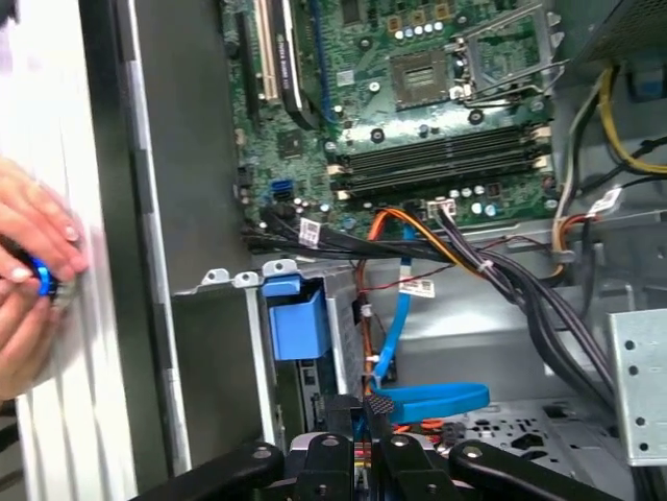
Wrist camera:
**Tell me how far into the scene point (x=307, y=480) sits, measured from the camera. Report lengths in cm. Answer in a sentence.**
Measured from the camera, point (x=307, y=480) is 9.3 cm away.

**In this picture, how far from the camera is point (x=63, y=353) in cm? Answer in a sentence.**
The estimated depth of point (x=63, y=353) from the camera is 42.2 cm.

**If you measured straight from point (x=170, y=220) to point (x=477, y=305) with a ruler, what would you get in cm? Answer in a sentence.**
A straight line from point (x=170, y=220) to point (x=477, y=305) would be 23.8 cm long.

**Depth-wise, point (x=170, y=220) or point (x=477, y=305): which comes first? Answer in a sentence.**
For point (x=170, y=220) versus point (x=477, y=305), closer to the camera is point (x=170, y=220).

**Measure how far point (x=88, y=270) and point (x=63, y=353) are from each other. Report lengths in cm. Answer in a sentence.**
Going straight from point (x=88, y=270) to point (x=63, y=353) covers 9.1 cm.

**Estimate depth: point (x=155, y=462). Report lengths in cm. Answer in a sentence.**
The distance between the lens and point (x=155, y=462) is 19.6 cm.

